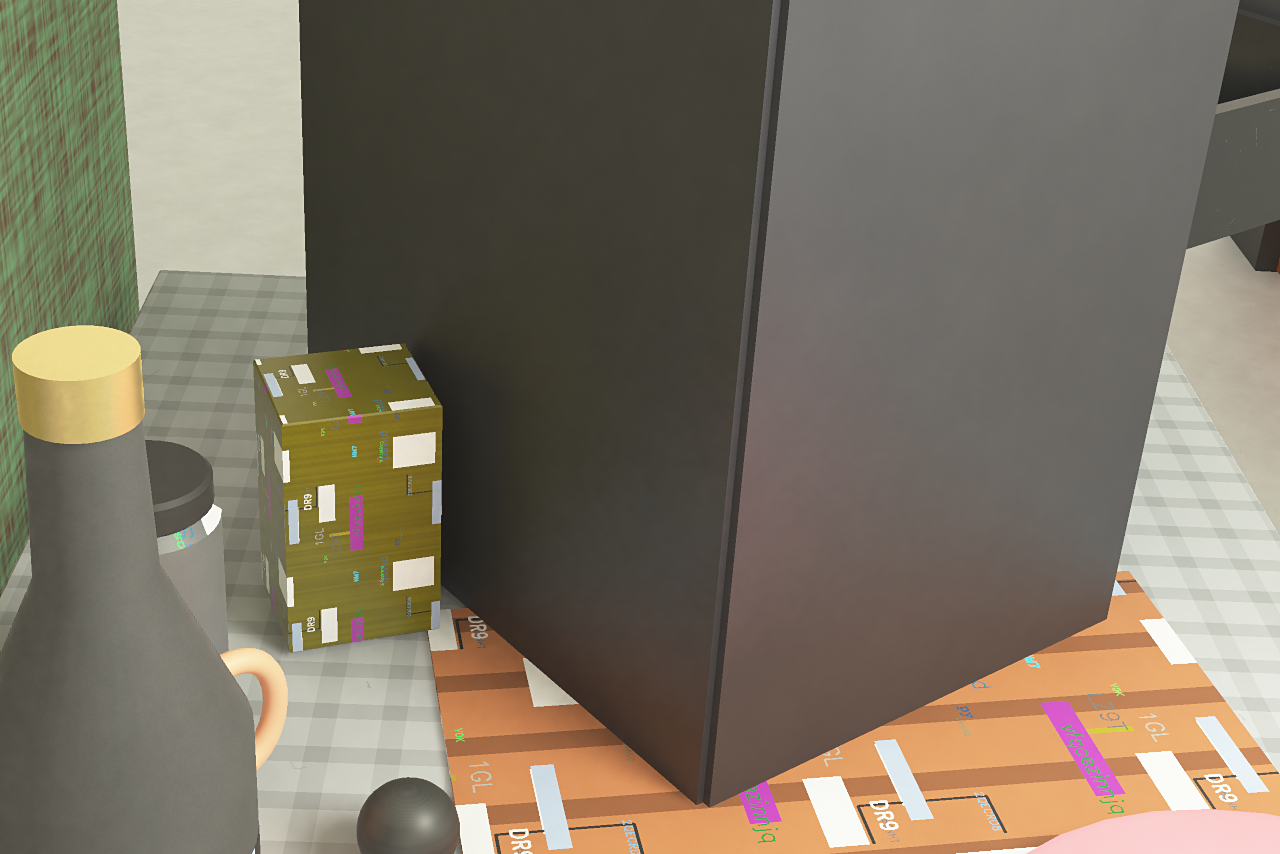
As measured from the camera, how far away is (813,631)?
2.555ft

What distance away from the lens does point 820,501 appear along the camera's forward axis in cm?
74.5

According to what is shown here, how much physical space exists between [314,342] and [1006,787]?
0.40m

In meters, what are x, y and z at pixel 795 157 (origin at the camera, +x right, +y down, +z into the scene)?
(0.053, -0.093, 0.655)

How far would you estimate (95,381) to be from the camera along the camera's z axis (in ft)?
1.48

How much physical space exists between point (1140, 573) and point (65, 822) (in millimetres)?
630

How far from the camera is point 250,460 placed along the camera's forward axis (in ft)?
3.33

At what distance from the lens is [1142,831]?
2.487 ft

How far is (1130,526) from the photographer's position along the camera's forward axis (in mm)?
1010

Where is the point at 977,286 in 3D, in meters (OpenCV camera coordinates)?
(0.133, -0.055, 0.750)

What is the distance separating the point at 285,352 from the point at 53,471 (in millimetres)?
672

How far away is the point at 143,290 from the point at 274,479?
198.0 cm

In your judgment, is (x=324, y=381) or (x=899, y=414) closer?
(x=899, y=414)

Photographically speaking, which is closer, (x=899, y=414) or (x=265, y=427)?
(x=899, y=414)

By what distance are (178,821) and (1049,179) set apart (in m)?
0.43

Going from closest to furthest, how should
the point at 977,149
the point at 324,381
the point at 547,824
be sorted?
1. the point at 977,149
2. the point at 547,824
3. the point at 324,381

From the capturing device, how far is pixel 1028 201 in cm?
74.8

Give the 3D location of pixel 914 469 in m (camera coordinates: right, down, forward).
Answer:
(0.112, 0.017, 0.775)

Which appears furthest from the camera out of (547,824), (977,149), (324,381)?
(324,381)

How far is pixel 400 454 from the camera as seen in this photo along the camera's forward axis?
2.730 ft

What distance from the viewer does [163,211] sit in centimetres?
298.4

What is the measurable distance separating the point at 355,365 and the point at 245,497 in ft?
0.52
